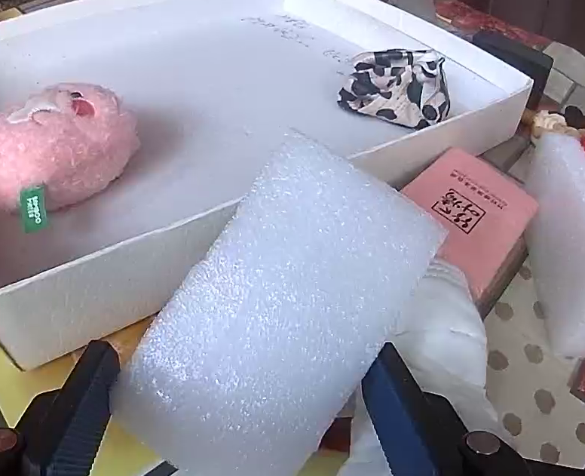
I want to know how far the white box located at <65, 308> is from point <44, 437>. Round it.
2 in.

I want to know how far point <242, 32> is from point <399, 352>. Round it.
12 in.

I want to know how far point <342, 102> is from the white foam block located at <283, 297>. Round it.
7 in.

I want to know how far point <550, 387> is from point <38, 474>. Round it.
7 in.

Along the viewing direction, how far away is the white box located at <65, 308>? Round it.
5 in.

